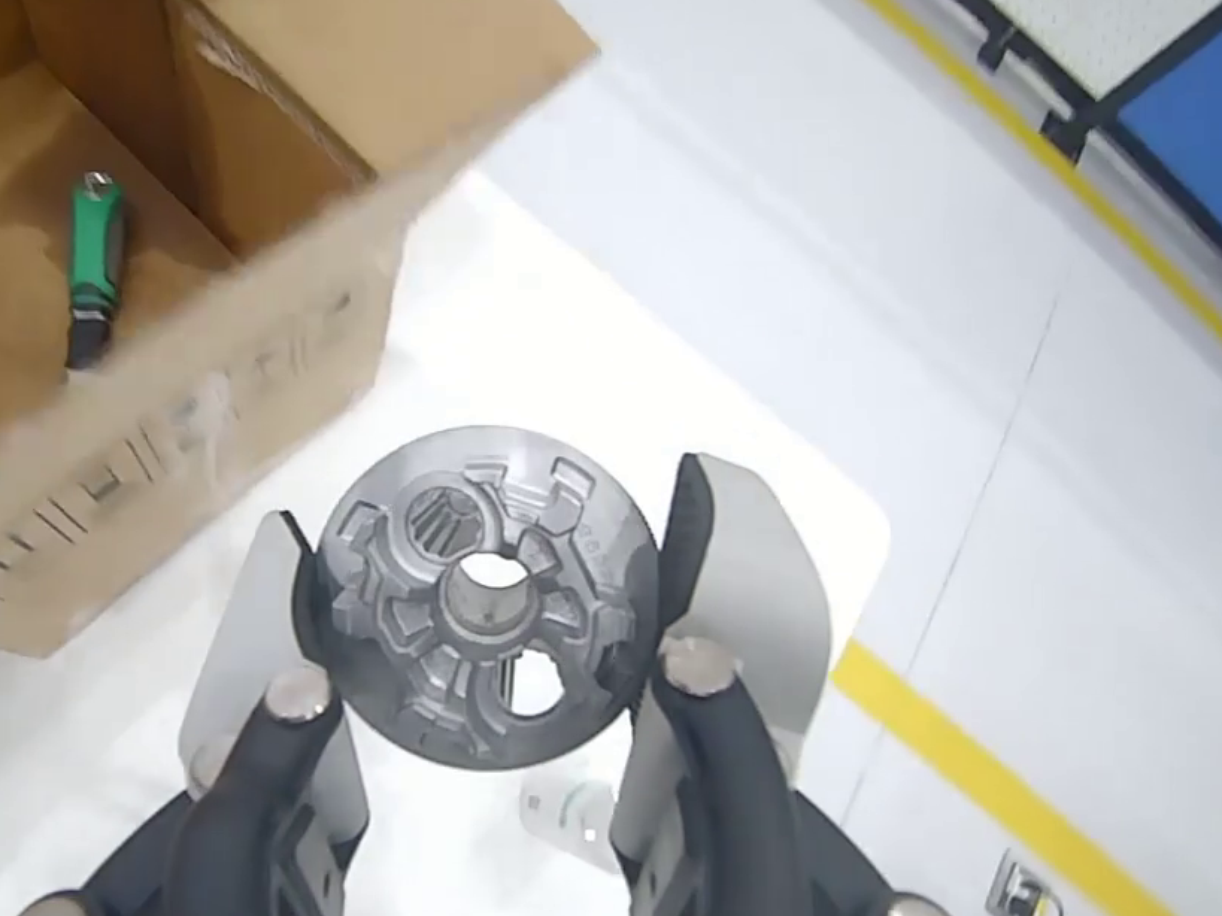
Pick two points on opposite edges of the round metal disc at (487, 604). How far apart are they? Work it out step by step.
True size ~ 5.2 cm
Edges: (487, 427), (487, 769)
Apparent size = 769 - 427 = 342 px
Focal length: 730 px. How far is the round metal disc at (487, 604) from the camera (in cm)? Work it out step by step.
Distance = focal length * true size / apparent size = 730 * 5.2 / 342 = 11.1 cm
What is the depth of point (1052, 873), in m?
1.235
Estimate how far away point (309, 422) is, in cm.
39.1
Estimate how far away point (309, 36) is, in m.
0.299
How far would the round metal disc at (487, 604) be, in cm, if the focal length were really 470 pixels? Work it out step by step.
Distance = focal length * true size / apparent size = 470 * 5.2 / 342 = 7.1 cm
